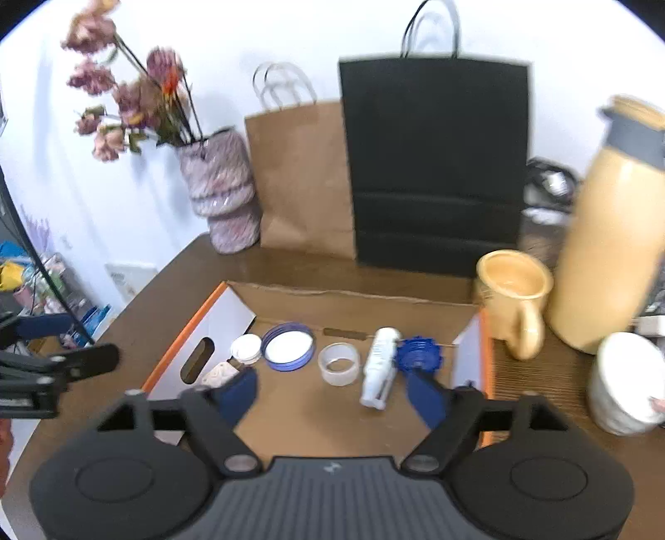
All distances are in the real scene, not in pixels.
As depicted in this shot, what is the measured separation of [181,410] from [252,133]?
543 millimetres

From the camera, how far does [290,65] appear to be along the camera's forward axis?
412 mm

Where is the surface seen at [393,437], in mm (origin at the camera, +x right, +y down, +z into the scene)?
(59, 136, 280)

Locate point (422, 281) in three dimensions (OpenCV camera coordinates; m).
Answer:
(0.135, -0.028, 0.463)

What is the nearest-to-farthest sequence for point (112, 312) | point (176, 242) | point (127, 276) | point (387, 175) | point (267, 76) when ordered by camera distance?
1. point (387, 175)
2. point (267, 76)
3. point (176, 242)
4. point (127, 276)
5. point (112, 312)

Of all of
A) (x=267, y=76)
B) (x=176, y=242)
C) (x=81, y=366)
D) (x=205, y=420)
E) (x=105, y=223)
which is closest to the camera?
(x=205, y=420)

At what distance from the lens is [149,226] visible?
2.687 feet

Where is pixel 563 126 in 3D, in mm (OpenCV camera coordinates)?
(359, -271, 324)

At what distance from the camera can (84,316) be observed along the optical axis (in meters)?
1.393

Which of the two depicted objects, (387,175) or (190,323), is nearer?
(190,323)

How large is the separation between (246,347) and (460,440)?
347 mm

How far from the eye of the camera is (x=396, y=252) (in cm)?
47.3

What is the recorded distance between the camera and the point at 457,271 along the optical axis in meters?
0.450

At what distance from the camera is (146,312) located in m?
0.501

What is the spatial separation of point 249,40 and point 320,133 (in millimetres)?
246

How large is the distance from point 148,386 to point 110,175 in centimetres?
83.3

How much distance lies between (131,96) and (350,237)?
0.433 meters

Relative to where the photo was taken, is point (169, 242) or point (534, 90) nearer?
point (534, 90)

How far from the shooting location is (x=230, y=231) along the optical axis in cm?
58.0

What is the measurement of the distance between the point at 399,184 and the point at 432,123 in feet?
0.330

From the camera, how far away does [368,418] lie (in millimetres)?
303

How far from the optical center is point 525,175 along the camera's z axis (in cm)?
31.9

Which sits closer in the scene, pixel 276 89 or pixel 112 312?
pixel 276 89
